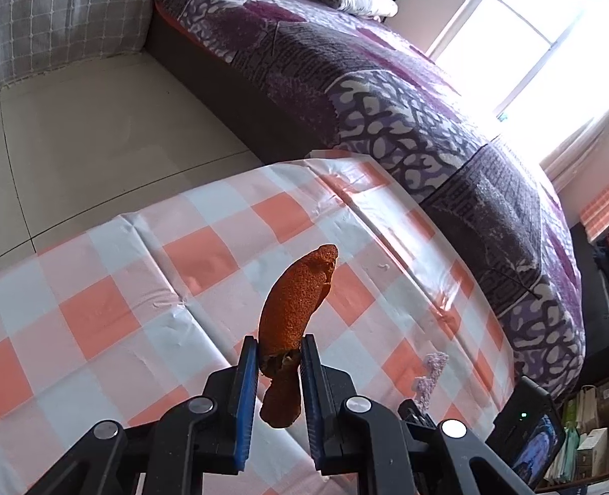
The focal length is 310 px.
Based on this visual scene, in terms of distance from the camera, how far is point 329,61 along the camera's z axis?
0.564 metres

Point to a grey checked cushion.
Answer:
(59, 2)

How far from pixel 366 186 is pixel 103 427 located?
1.487 ft

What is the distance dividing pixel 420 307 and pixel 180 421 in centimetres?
35.4

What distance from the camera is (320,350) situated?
28.7cm

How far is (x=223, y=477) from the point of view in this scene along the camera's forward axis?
185mm

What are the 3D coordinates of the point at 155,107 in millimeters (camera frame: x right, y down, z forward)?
(-421, -416, 763)

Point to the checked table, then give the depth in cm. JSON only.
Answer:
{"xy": [124, 300], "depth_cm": 22.5}

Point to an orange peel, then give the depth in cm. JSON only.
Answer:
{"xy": [296, 305], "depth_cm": 11.9}

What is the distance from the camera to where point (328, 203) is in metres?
0.393

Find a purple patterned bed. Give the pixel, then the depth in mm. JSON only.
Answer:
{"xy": [386, 88], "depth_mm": 578}

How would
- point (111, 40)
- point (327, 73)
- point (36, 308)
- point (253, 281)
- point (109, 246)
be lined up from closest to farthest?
point (36, 308), point (109, 246), point (253, 281), point (327, 73), point (111, 40)

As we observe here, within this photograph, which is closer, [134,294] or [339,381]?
[339,381]

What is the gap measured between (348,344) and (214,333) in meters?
0.136

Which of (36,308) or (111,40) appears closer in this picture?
(36,308)

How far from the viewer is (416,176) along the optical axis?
1.751 feet

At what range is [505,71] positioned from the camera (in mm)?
1757

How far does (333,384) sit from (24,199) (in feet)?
2.328

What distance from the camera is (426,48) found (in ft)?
6.634

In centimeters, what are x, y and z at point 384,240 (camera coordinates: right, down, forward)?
(10.5, -1.0, 40.1)

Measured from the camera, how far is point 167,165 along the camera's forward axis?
2.207 ft
